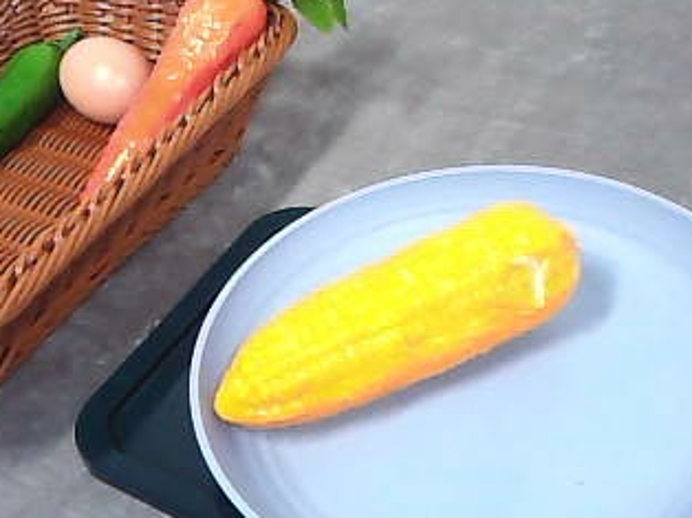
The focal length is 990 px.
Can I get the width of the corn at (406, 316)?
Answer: 4.4 centimeters
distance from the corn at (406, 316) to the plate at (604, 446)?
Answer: 7.7 centimeters
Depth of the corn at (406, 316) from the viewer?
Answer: 33.3 centimeters
